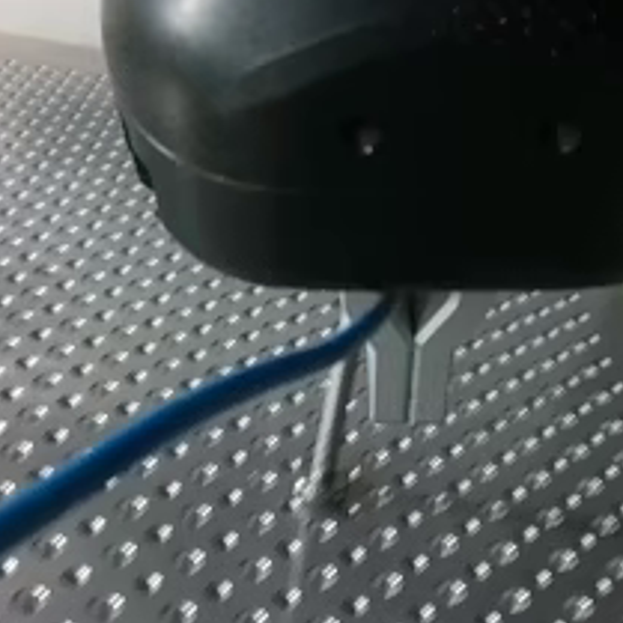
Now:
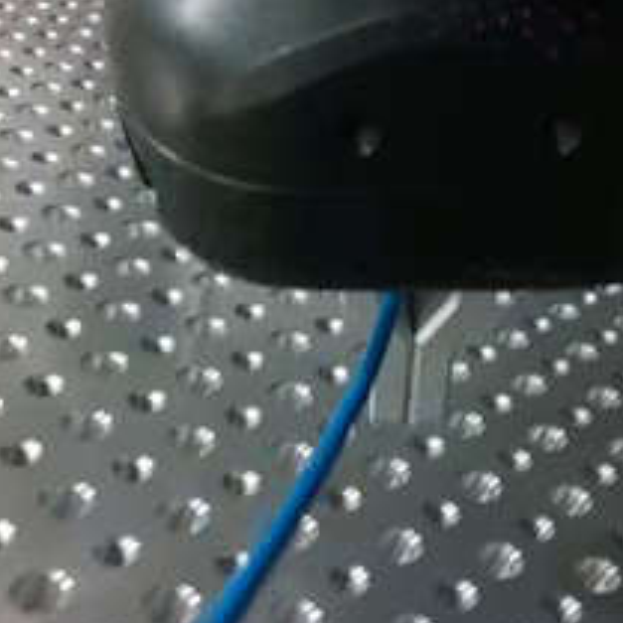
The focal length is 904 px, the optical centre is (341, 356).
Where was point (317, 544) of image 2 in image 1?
out of view
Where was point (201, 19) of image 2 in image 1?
moved
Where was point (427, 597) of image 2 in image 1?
out of view
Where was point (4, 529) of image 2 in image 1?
out of view
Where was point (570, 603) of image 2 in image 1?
out of view
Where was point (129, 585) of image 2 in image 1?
out of view
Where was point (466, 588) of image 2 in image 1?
out of view
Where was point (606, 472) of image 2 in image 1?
out of view
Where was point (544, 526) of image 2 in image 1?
out of view
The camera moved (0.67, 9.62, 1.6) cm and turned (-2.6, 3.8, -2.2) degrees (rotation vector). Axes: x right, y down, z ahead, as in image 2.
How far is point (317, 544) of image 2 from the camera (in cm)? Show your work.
In image 1: out of view, so can't triangulate
Depth ≈ 16.3 cm
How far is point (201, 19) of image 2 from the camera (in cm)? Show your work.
In image 1: it moved, so can't triangulate
Depth ≈ 7.8 cm
